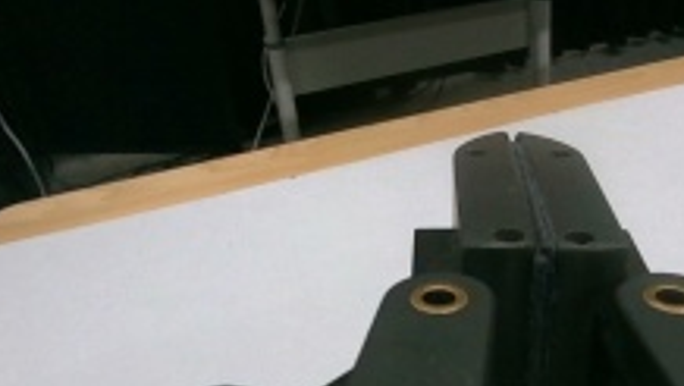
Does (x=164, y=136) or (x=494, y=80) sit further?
(x=494, y=80)

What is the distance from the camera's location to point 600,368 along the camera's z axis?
81 mm

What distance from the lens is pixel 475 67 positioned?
248.2 cm

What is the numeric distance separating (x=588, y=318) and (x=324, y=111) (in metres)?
2.271

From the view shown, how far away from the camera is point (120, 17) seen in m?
1.976

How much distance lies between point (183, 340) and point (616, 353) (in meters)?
0.288

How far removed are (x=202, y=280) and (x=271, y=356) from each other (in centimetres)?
8.1

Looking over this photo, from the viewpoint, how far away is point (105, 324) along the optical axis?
0.359 metres

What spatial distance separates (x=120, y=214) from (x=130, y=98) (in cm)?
165.7

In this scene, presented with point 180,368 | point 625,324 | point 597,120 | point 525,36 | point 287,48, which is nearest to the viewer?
point 625,324

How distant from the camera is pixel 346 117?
231.0 centimetres

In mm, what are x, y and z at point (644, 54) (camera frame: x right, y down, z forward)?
(1194, -552, 2558)

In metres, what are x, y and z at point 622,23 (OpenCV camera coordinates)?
(1.106, -0.675, 2.574)

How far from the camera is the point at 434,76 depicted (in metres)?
2.514

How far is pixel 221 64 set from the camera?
2.057 m

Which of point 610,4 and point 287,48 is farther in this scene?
point 610,4

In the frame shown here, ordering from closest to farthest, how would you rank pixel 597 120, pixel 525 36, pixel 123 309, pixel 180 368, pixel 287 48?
pixel 180 368, pixel 123 309, pixel 597 120, pixel 287 48, pixel 525 36

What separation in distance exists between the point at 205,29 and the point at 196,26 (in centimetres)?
2.5

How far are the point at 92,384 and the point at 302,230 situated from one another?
0.462ft

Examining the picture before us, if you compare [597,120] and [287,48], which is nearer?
[597,120]

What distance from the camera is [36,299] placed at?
389 millimetres

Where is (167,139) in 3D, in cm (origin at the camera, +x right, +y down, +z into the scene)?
(-50.0, -15.5, 214.3)

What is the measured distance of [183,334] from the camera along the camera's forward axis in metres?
0.342
